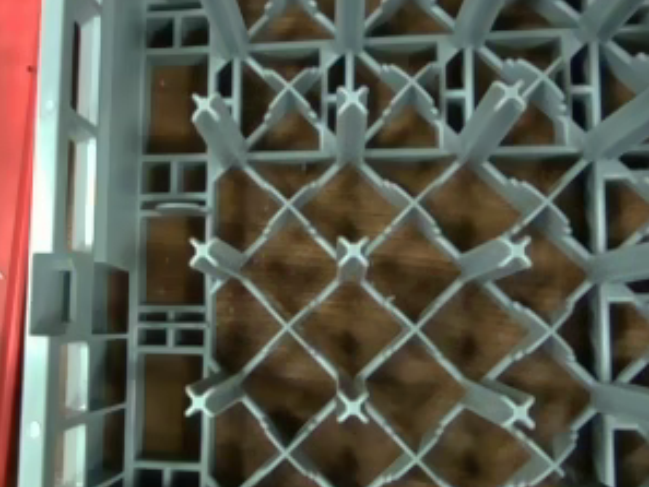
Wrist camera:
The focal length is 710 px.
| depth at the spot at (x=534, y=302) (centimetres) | 32.5 |
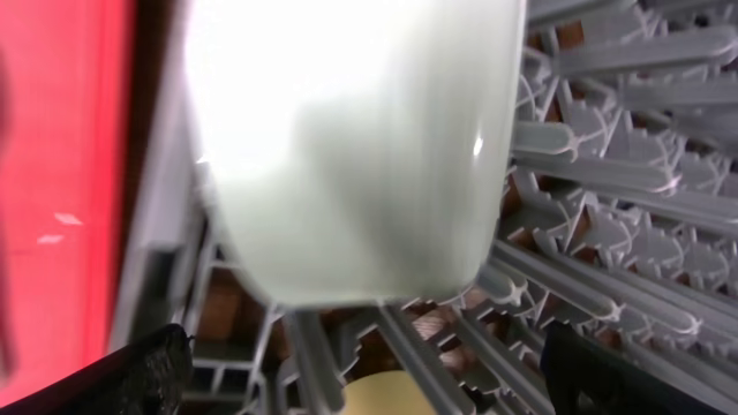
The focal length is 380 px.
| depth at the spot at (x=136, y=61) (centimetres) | 15.2 |
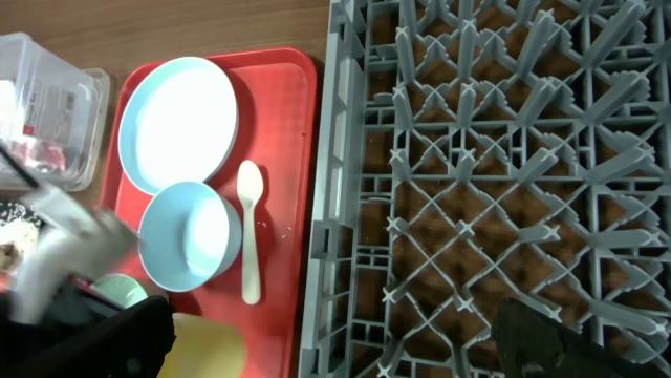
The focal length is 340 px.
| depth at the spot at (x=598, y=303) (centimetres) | 26.5 |
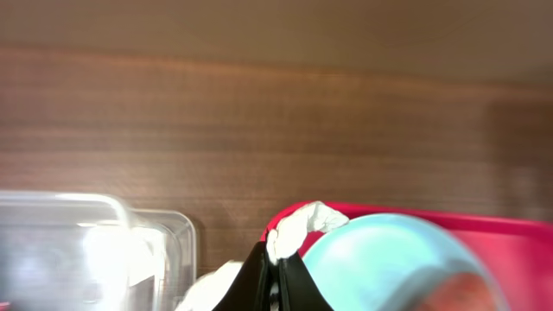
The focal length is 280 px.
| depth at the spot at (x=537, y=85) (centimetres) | 31.7 |
